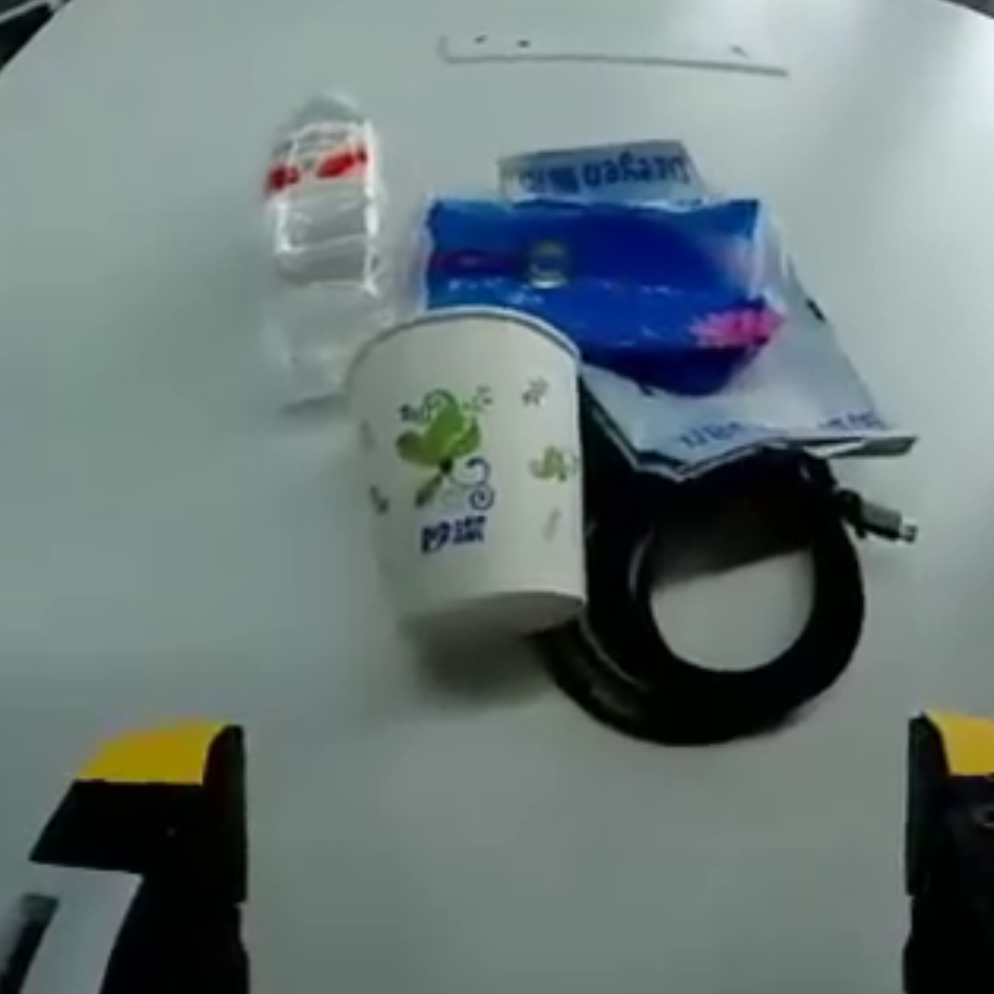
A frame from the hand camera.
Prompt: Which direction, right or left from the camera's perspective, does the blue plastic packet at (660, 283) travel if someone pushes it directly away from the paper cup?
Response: right

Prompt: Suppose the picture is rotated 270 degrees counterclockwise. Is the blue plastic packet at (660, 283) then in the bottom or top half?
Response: bottom

